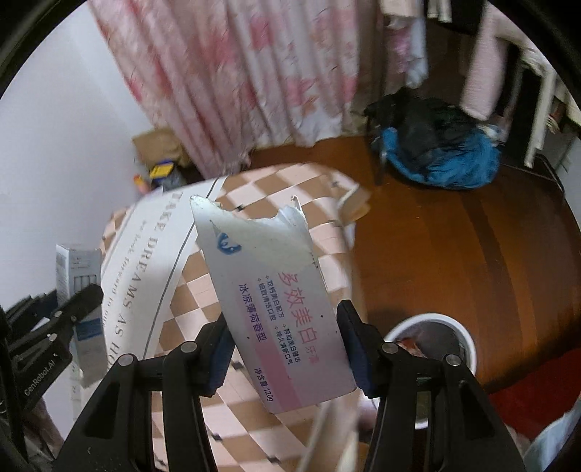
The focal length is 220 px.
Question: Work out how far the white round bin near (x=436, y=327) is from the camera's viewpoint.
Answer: 394 millimeters

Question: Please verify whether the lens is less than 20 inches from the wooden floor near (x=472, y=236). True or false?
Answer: false

